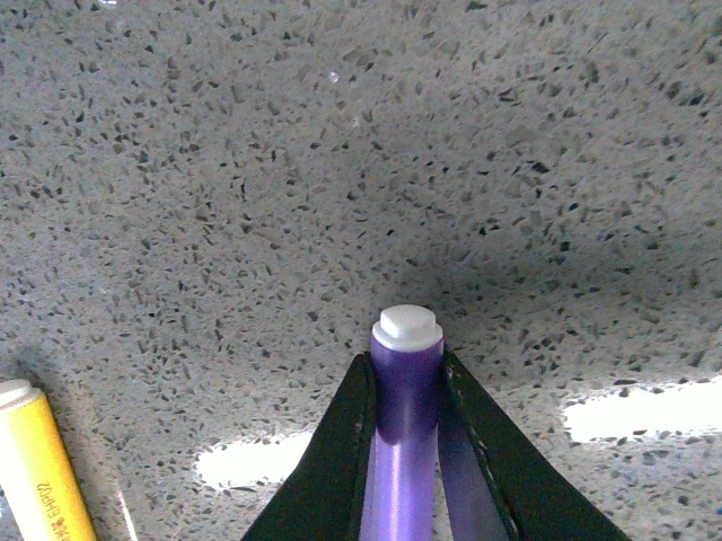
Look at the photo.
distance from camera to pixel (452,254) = 10 centimetres.
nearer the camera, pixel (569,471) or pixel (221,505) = Pixel (569,471).
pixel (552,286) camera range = 10 centimetres.
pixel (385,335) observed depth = 9 centimetres.
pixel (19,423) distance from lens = 12 centimetres.
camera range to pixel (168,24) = 10 centimetres.
